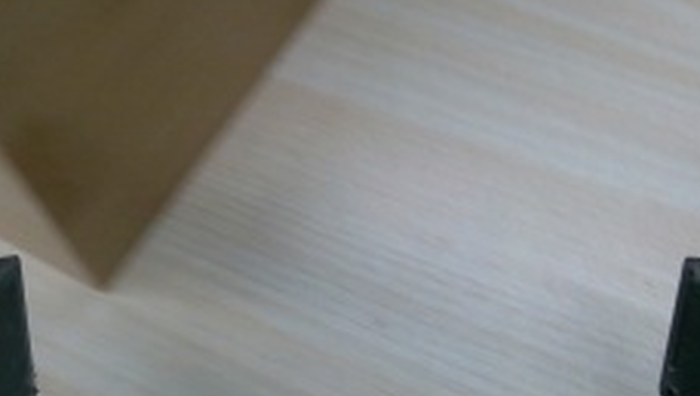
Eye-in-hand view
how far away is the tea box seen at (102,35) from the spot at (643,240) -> The spot at (643,240) and the tea box seen at (102,35) are 10.6 centimeters apart.
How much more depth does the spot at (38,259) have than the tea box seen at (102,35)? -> Along the optical axis, the spot at (38,259) is offset behind the tea box seen at (102,35) by 3.0 centimeters.
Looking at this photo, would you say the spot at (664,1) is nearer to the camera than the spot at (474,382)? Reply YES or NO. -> NO
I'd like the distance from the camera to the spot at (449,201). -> The spot at (449,201) has a depth from the camera of 13.9 centimeters.
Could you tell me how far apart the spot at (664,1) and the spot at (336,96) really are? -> Taking depth into account, the spot at (664,1) and the spot at (336,96) are 8.4 centimeters apart.
